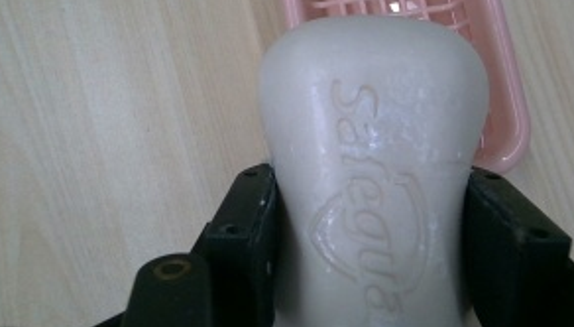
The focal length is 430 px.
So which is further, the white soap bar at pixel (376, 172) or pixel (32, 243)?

Pixel (32, 243)

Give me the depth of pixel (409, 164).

69 millimeters

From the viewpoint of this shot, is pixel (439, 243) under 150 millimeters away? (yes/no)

Yes

